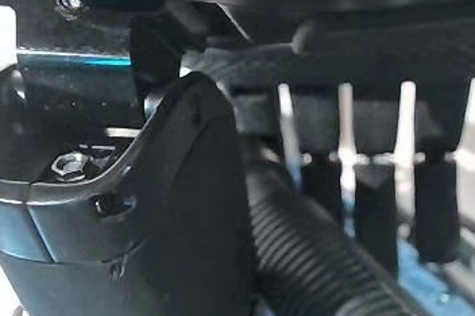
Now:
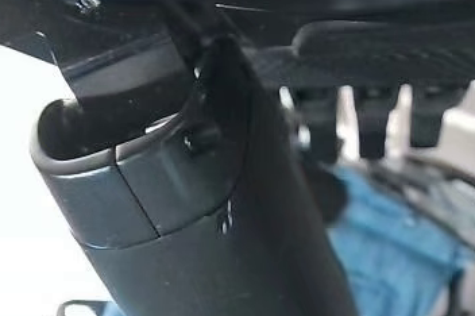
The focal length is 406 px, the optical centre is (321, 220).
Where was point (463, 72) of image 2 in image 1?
on the gripper
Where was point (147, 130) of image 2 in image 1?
moved
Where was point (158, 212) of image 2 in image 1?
moved
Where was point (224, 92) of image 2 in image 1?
on the gripper
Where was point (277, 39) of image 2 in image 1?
on the gripper
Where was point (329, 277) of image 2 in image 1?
on the gripper
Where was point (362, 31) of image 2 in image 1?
on the gripper
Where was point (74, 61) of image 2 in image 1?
on the gripper
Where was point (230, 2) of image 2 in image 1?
on the gripper
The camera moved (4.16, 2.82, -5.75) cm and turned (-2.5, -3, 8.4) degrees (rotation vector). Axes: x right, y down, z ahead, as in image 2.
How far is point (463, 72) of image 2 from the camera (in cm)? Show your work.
In image 1: it moves with the camera, so can't triangulate
Estimated depth ≈ 7.6 cm
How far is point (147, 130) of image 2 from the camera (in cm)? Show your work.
In image 1: it moved, so can't triangulate
Estimated depth ≈ 6.1 cm
